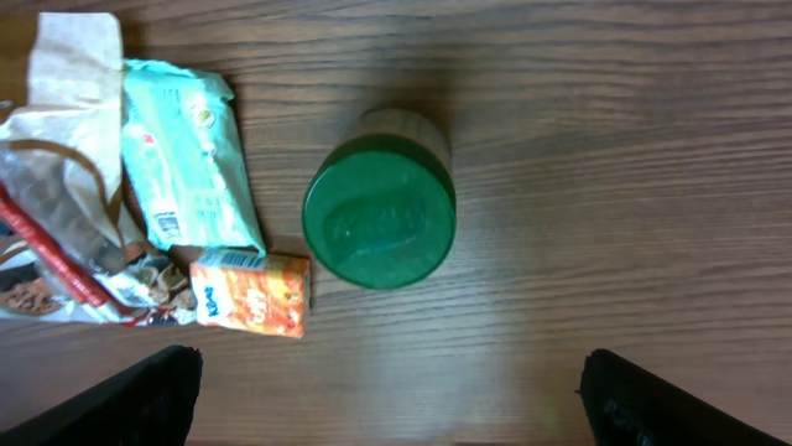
1. If the teal packet @ (182, 156) were pushed to the right in the image, would it end up nearer the photo's centre?
Yes
2. If the photo were rotated 180 degrees, which side of the jar lid would the teal packet @ (182, 156) be on, left or right?
Right
